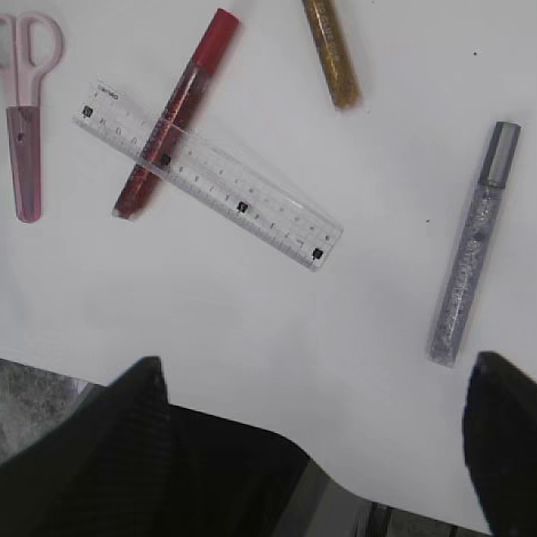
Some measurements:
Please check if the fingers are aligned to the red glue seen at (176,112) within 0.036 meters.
no
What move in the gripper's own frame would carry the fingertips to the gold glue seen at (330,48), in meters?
You'd move 0.013 meters right, 0.049 meters up and 0.207 meters forward.
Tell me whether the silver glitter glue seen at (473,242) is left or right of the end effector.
Easy: right.
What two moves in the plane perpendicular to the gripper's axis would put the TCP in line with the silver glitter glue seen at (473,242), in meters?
The sideways and vertical offset from the gripper's axis to the silver glitter glue seen at (473,242) is 0.085 meters right and 0.041 meters down.
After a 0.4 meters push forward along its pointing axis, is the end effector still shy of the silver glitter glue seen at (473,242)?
no
